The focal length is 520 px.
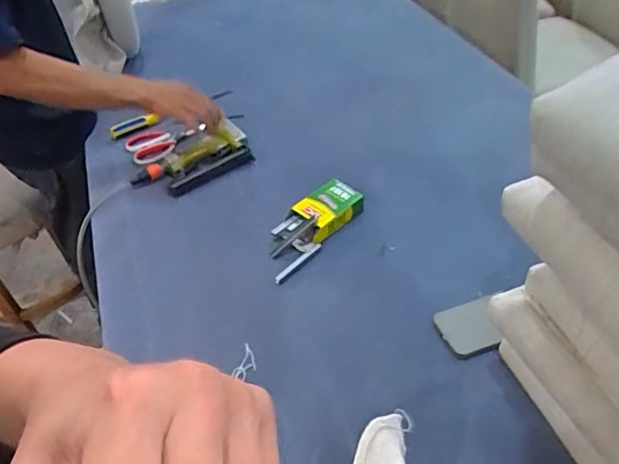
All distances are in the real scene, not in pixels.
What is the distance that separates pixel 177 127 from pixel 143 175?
161 mm

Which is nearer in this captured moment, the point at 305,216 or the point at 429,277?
the point at 429,277

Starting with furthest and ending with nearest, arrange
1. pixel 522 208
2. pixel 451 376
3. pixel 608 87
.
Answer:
pixel 451 376 → pixel 522 208 → pixel 608 87

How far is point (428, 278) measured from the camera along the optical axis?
834 millimetres

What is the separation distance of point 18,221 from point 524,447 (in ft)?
4.069

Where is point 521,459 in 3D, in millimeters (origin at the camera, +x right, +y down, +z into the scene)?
(253, 271, 622)

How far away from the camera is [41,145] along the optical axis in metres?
1.099

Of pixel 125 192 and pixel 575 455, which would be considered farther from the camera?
pixel 125 192

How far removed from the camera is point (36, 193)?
4.262 feet

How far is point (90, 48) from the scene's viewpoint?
4.169ft

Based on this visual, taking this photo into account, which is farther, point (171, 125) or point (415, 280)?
point (171, 125)

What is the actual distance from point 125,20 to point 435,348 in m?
1.096

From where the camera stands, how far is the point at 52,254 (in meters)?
2.038

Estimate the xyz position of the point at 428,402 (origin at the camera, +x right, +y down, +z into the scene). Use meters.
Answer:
(0.157, 0.225, 0.685)

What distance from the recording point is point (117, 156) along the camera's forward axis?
45.27 inches

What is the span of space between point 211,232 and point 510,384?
59.1 cm

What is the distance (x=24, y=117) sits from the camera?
1075mm

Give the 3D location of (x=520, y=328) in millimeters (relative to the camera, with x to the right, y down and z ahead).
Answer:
(248, 113, 611)

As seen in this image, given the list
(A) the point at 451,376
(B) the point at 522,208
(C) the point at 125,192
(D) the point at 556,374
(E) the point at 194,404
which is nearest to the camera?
(E) the point at 194,404

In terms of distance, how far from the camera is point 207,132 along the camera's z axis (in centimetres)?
108.2

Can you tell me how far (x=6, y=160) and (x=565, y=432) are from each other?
3.790 feet

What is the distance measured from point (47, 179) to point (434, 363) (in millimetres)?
903

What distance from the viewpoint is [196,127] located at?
3.458ft
